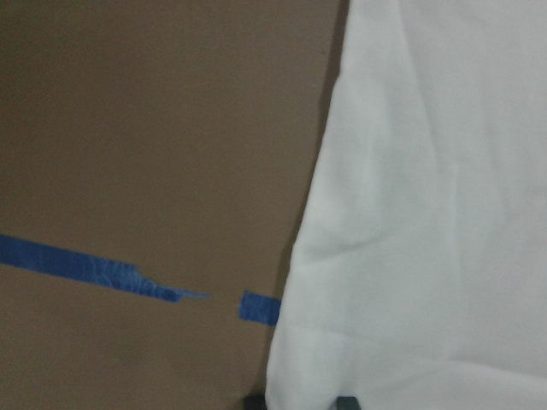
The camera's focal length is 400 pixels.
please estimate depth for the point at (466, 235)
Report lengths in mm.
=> 146 mm
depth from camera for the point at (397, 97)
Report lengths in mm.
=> 136 mm
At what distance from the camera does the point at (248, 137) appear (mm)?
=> 135 mm
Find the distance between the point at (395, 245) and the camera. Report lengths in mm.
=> 144 mm
